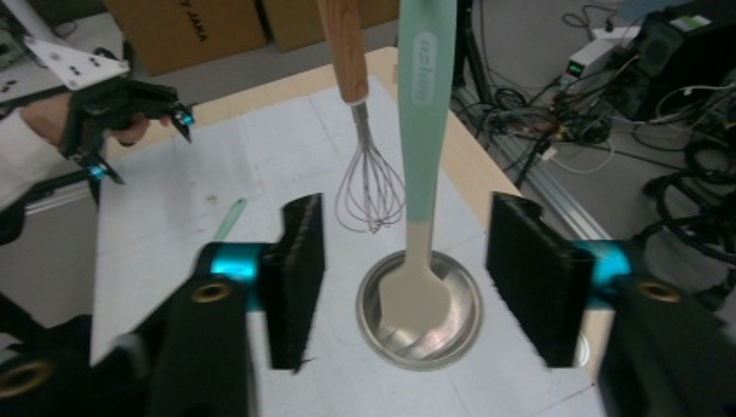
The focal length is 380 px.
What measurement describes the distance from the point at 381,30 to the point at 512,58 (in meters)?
0.687

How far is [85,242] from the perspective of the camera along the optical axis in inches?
51.92

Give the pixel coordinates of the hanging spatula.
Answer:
(424,174)

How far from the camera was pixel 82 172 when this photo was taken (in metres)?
1.507

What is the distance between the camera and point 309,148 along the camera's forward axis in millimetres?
612

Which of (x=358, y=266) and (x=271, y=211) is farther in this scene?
(x=271, y=211)

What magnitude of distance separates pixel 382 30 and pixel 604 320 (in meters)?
1.878

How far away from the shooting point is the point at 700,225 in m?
1.034

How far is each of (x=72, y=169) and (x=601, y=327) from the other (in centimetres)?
188.2

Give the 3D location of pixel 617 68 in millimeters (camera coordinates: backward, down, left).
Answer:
(-1502, -558, -999)

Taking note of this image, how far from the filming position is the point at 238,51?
1.953m

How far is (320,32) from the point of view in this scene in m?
1.910

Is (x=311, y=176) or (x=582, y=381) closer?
(x=582, y=381)

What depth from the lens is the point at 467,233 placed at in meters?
0.495

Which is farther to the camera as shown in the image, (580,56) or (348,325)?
(580,56)

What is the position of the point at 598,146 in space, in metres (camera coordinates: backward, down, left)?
(-1.371, -0.223, -0.841)

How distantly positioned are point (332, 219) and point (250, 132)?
24.2 cm

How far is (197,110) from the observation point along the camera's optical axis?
0.725 meters
